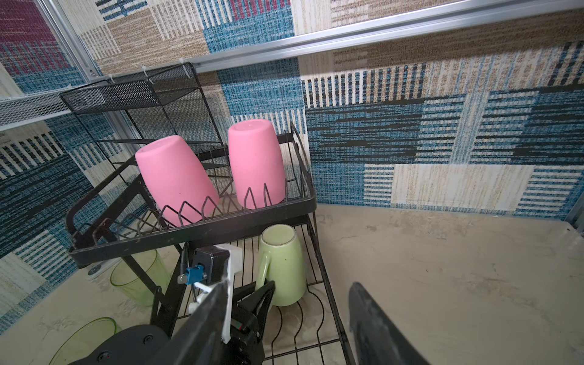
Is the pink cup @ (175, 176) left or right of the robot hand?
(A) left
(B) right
A
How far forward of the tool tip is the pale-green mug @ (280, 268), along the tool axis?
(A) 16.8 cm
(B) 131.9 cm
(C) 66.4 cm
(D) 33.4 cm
A
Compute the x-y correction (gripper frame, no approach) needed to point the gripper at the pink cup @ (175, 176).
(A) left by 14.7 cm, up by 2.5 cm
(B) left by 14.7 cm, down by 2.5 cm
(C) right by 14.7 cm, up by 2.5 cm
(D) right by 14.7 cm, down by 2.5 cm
B
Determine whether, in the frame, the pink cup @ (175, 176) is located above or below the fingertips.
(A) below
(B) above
B
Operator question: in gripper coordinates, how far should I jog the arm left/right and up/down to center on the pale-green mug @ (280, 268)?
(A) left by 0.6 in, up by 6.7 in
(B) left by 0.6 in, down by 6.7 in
B
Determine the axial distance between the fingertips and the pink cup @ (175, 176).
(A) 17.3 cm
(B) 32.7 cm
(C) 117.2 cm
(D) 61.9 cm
A
